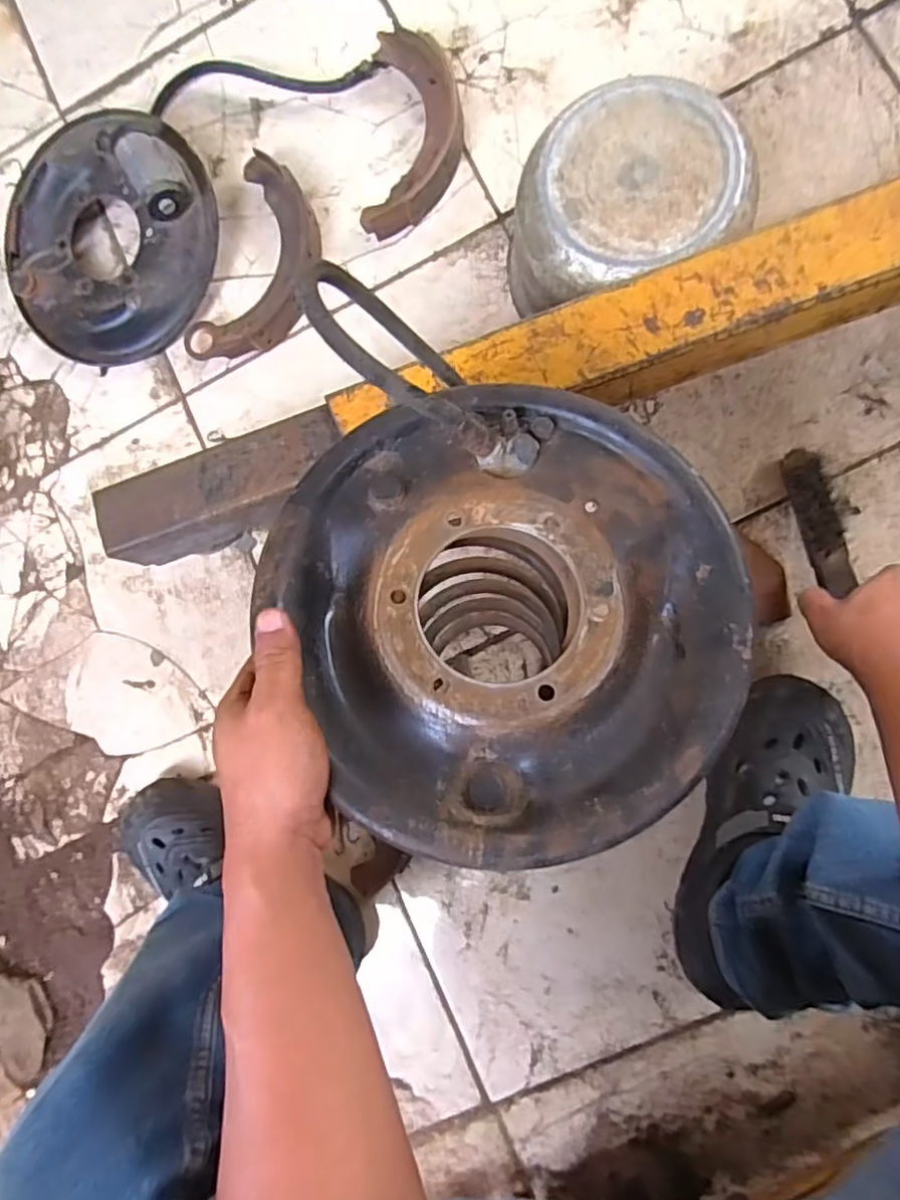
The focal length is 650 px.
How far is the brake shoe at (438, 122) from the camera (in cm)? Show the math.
Edges: (410, 29), (390, 238)
True size parallel to the image plane ≈ 22.6 cm
Size in the image = √((410 - 390)² + (238 - 29)²) = 210 px
Distance from the camera = focal length × true size / size in the image = 650 × 22.6 / 210 = 70.0 cm
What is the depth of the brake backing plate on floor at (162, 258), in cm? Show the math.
Edges: (113, 108), (111, 367)
True size parallel to the image plane ≈ 29.1 cm
Size in the image = √((113 - 111)² + (367 - 108)²) = 259 px
Distance from the camera = focal length × true size / size in the image = 650 × 29.1 / 259 = 73.0 cm
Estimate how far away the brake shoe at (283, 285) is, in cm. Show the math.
Edges: (269, 156), (196, 360)
True size parallel to the image plane ≈ 24.0 cm
Size in the image = √((269 - 196)² + (360 - 156)²) = 217 px
Distance from the camera = focal length × true size / size in the image = 650 × 24.0 / 217 = 71.9 cm
